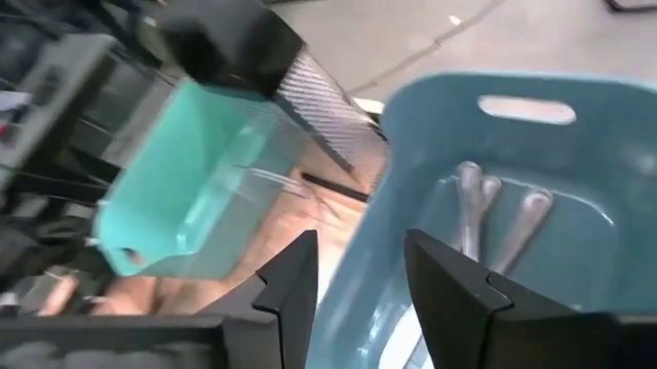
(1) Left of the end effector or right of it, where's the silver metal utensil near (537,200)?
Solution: Right
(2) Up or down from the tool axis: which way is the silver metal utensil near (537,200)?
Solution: Down
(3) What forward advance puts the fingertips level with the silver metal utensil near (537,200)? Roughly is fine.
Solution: 0.15 meters
